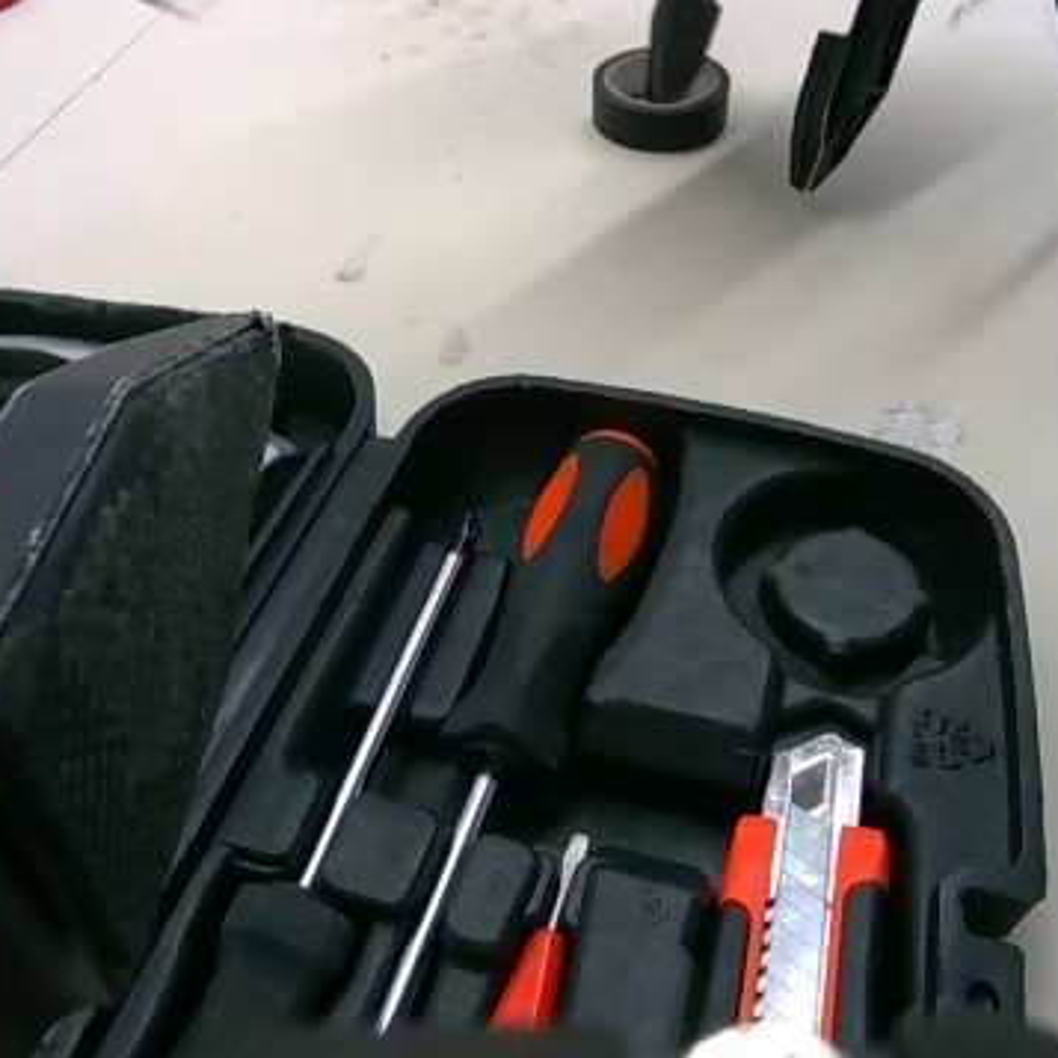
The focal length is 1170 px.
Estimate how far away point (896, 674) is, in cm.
24.1
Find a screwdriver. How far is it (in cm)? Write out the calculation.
Location: (585, 534)
Opposite edges: (451, 712), (561, 756)
Apparent size = √((561 - 451)² + (756 - 712)²) = 118 px
Physical size ≈ 2.3 cm
Distance from the camera = focal length × physical size / apparent size = 1170 × 2.3 / 118 = 22.8 cm
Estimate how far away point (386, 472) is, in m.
0.26
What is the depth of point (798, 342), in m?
0.35
